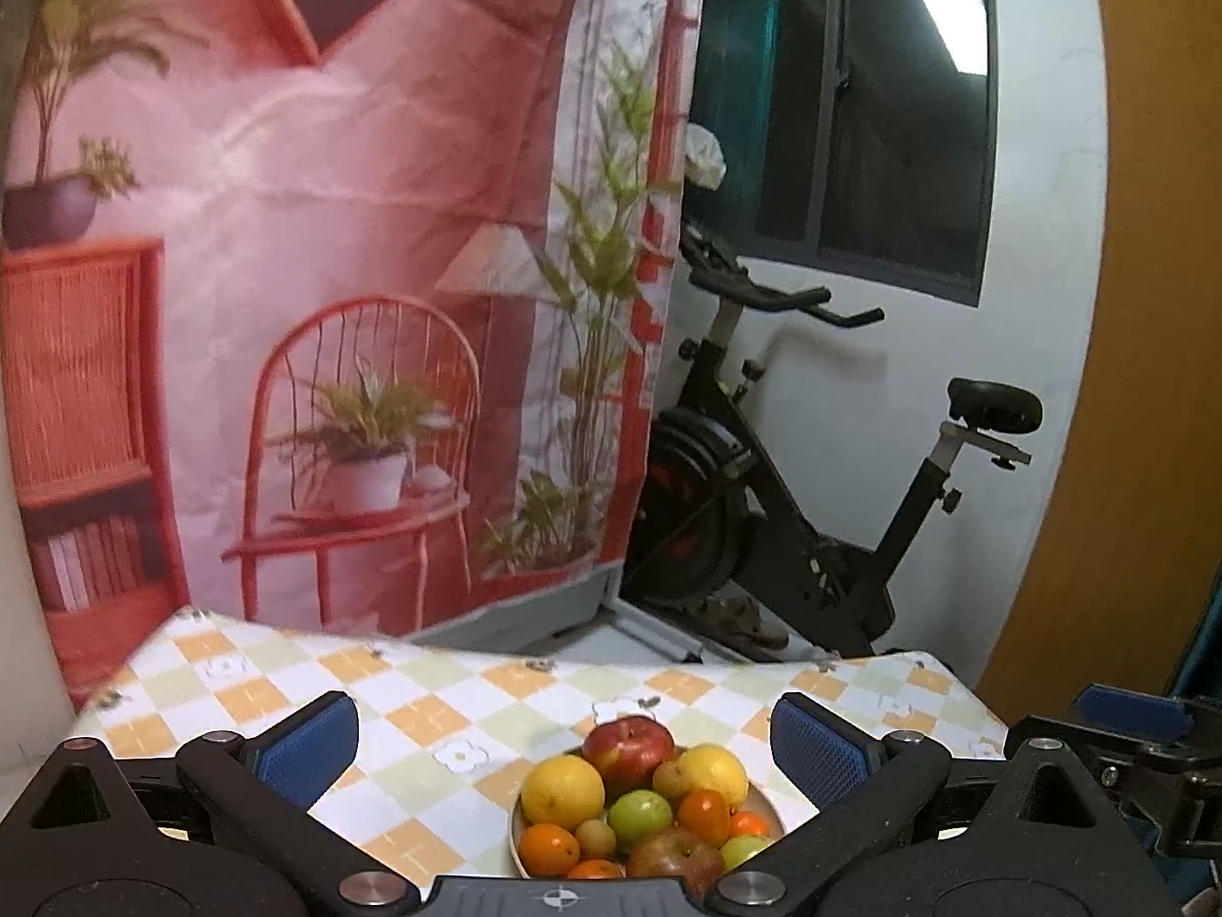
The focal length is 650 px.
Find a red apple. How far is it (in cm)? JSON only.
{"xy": [629, 747], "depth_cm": 43.8}
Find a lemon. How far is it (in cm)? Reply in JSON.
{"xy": [706, 763], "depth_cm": 43.2}
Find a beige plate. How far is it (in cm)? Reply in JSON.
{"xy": [758, 802], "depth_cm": 43.9}
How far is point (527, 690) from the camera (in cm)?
58.6
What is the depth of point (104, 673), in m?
0.712
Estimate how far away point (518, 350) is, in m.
1.093
